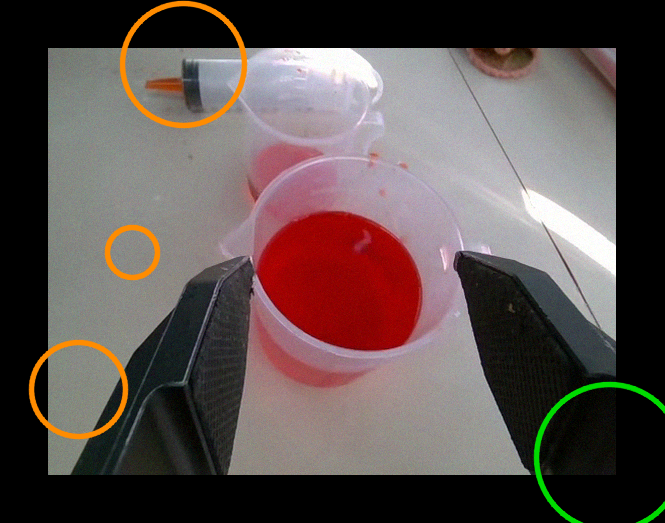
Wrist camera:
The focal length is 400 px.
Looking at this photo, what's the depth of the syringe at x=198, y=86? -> Approximately 281 millimetres.
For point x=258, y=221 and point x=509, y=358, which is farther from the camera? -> Point x=258, y=221.
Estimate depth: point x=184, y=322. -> Approximately 67 millimetres.
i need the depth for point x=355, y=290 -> Approximately 224 millimetres.
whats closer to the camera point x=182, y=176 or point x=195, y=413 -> Point x=195, y=413.
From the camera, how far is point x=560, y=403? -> Approximately 64 millimetres.
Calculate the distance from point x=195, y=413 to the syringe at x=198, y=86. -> Approximately 278 millimetres.
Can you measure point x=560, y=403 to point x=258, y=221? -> Approximately 132 millimetres.
